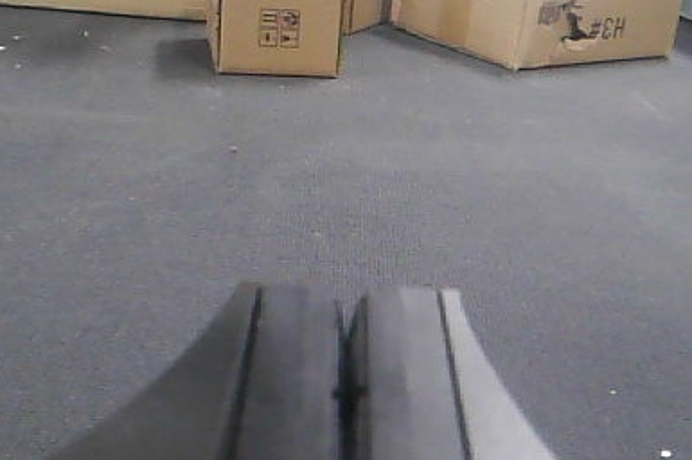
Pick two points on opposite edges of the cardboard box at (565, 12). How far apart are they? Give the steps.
Real size: about 31.5 cm
Opposite edges: (394, 10), (678, 14)
Size in pixels = sqrt((678 - 394)^2 + (14 - 10)^2) = 284 px
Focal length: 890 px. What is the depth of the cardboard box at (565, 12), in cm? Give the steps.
Depth = focal length * real size / size in pixels = 890 * 31.5 / 284 = 98.7 cm
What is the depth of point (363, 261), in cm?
47.4
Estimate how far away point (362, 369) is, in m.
0.096
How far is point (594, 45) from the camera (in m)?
0.956
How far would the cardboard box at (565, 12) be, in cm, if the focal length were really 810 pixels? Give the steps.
Depth = focal length * real size / size in pixels = 810 * 31.5 / 284 = 89.8 cm
